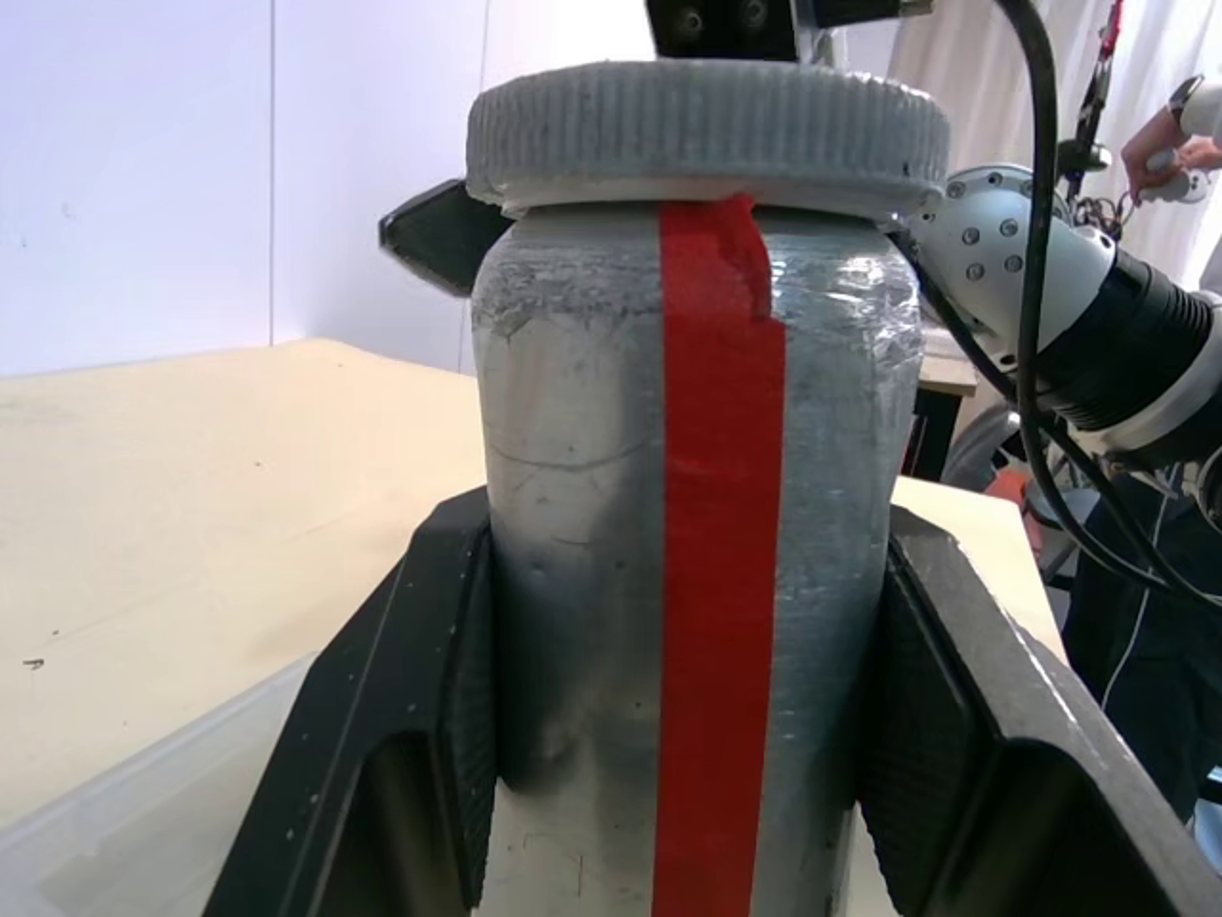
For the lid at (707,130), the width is 1 cm.
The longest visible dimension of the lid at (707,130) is 5 cm.
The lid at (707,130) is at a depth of 6 cm.
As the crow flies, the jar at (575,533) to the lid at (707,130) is 4 cm.
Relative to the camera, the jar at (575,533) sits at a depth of 7 cm.
